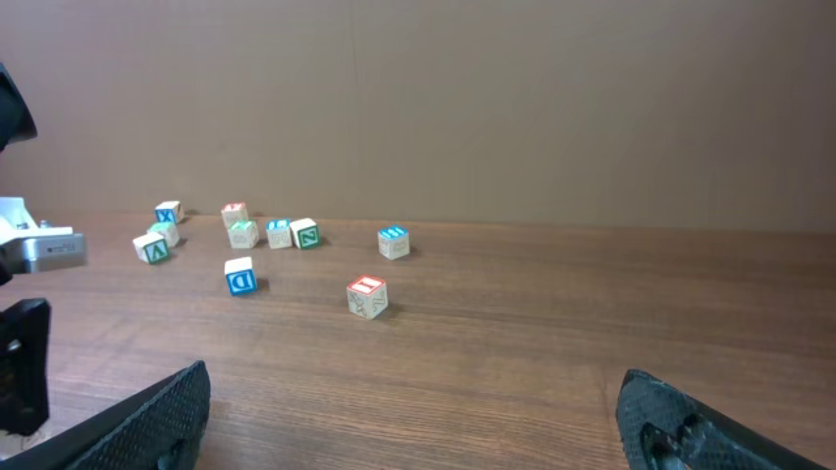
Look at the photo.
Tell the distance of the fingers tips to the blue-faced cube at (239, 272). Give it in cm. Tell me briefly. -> About 43.2 cm.
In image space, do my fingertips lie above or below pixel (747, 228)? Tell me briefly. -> The fingertips appear below pixel (747, 228) in the image.
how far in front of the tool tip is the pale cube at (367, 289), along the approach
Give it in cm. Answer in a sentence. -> It's 29.4 cm.
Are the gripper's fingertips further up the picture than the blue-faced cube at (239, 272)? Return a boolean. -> False.
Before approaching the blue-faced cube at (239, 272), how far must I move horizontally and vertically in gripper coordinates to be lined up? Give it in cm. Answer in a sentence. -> You'd move 20.0 cm to the left and 16.7 cm down.
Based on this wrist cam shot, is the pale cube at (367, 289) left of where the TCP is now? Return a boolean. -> True
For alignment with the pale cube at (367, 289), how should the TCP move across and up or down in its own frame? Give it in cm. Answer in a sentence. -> The alignment correction needed for the pale cube at (367, 289) in the gripper frame is 4.9 cm to the left and 15.7 cm down.
